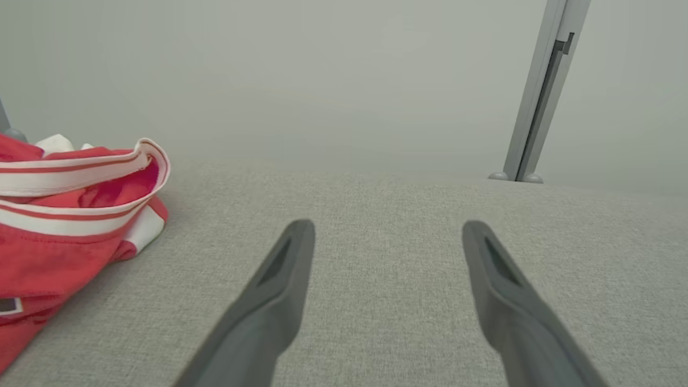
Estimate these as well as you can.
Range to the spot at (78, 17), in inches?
28.0 inches.
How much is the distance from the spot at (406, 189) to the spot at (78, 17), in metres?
0.662 metres.
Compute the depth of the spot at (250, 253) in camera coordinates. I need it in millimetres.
306 millimetres.
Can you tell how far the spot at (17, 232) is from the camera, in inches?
9.2 inches.
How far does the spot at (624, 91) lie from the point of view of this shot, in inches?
24.2 inches.
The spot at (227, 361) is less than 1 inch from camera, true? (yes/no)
No.
